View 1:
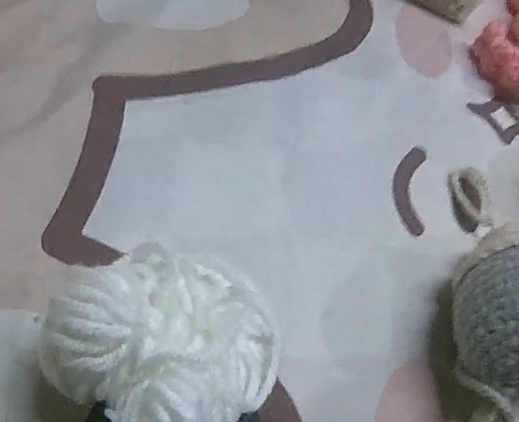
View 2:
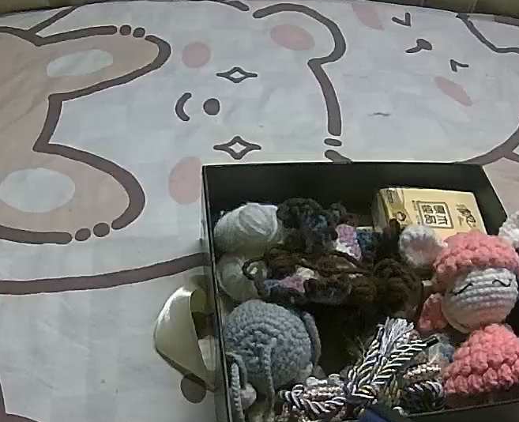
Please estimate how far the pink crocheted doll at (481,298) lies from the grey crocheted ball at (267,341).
Around 120 millimetres
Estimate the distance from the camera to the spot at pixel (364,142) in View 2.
Around 481 millimetres
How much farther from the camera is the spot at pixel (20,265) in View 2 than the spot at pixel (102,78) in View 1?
157 millimetres
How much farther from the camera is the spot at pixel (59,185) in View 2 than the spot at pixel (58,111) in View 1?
211 millimetres
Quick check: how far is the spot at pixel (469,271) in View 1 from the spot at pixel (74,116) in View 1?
Around 139 millimetres
